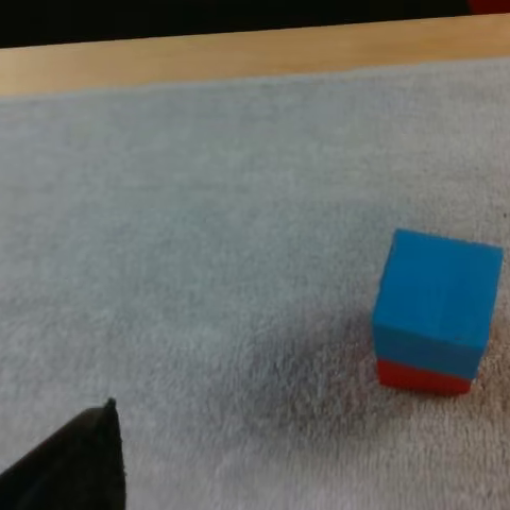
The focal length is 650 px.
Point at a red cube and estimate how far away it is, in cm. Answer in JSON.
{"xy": [423, 377], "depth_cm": 27.0}
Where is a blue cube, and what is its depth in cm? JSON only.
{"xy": [438, 292], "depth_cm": 23.0}
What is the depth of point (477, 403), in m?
0.29
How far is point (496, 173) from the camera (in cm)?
33.6
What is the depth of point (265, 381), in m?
0.30
